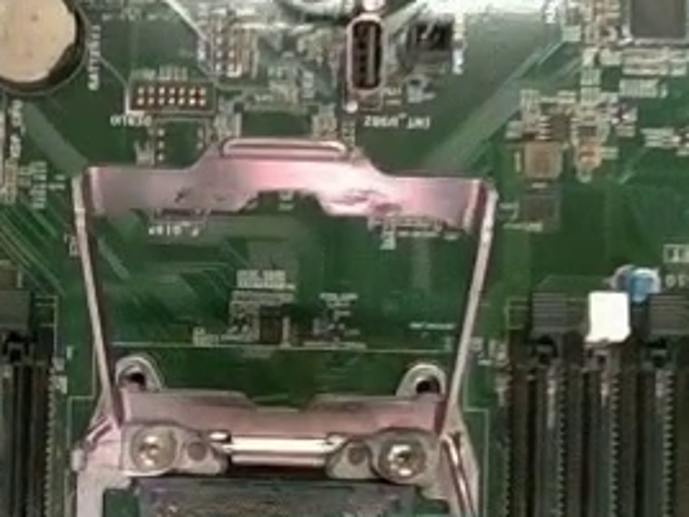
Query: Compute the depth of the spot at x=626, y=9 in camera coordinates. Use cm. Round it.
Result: about 20 cm
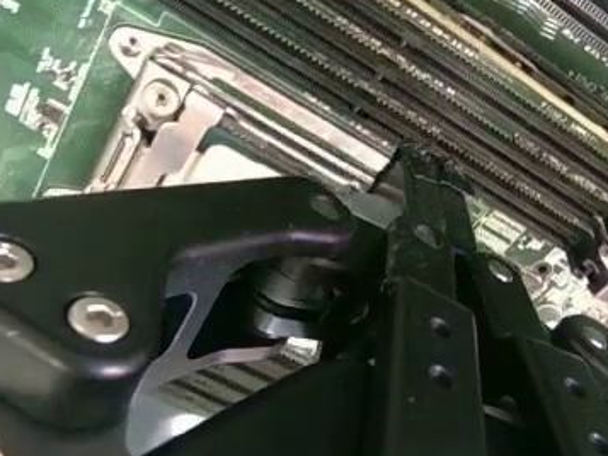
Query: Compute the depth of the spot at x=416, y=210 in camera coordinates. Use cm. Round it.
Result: about 13 cm
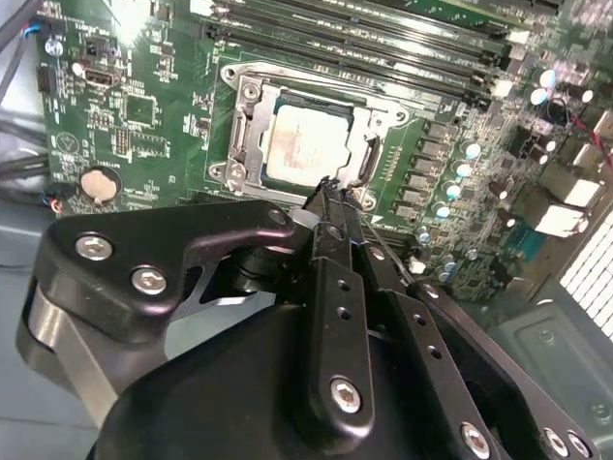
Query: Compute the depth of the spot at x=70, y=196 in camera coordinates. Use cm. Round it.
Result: about 22 cm
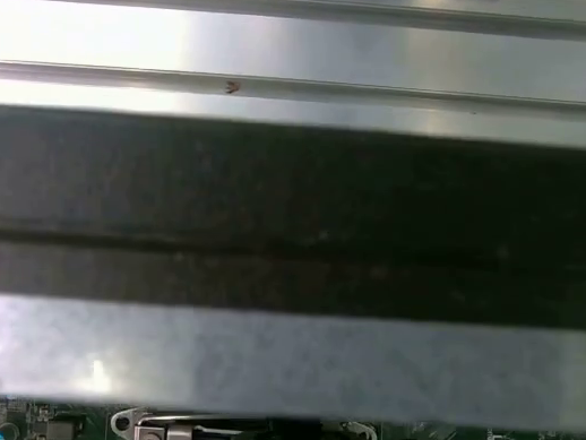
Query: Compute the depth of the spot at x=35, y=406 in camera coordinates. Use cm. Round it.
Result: about 16 cm
